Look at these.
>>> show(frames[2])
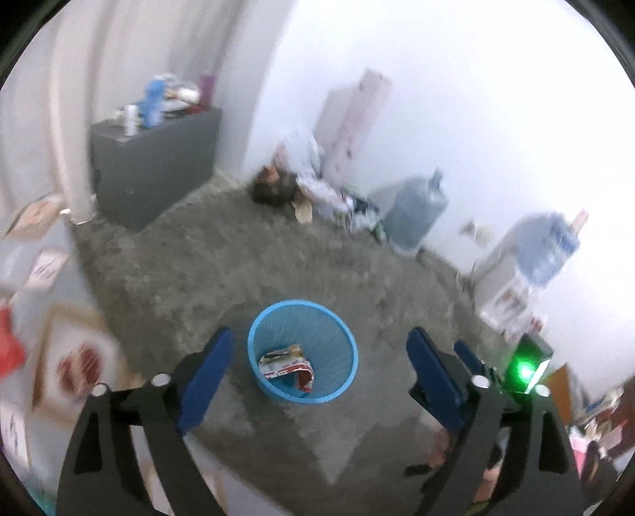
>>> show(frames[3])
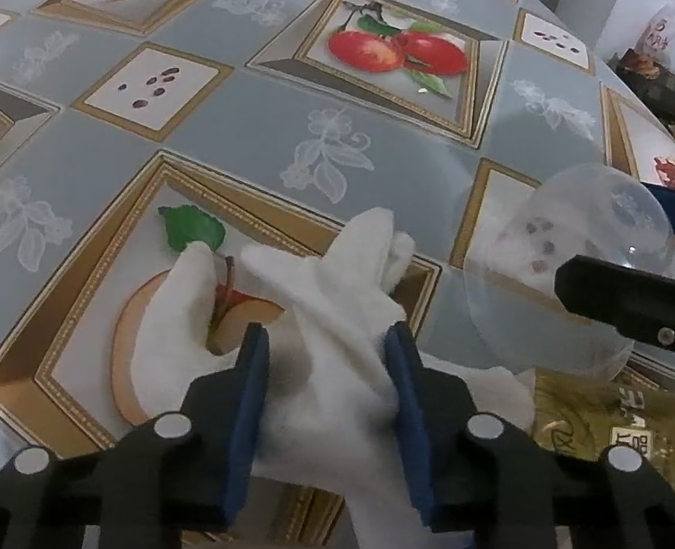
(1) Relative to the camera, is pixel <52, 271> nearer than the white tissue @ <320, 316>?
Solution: No.
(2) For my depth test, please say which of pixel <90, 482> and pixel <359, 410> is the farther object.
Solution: Pixel <359, 410>.
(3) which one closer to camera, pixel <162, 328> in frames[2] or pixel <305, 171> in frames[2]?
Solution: Pixel <162, 328> in frames[2].
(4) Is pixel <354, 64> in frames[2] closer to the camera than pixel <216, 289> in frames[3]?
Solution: No.
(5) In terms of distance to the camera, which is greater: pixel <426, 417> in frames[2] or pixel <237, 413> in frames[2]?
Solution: Pixel <426, 417> in frames[2].
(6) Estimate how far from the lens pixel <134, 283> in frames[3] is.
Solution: Roughly 164mm.
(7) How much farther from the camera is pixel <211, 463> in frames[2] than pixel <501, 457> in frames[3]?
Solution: 326mm.
